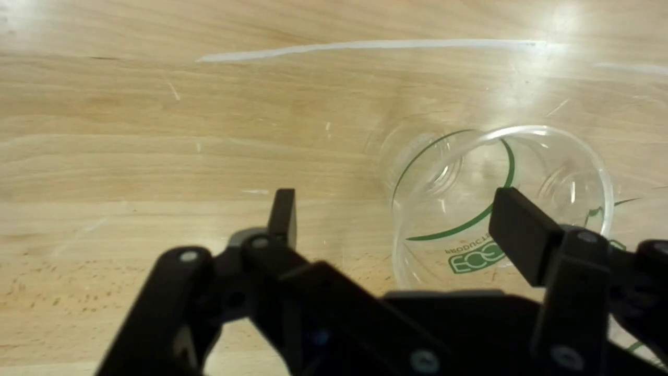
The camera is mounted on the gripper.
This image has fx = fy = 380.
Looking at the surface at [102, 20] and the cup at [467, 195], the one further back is the cup at [467, 195].
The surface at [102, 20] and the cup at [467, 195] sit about 24.4 cm from each other.
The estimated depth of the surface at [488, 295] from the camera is 9.2 cm.
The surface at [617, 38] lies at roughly 24.3 cm from the camera.
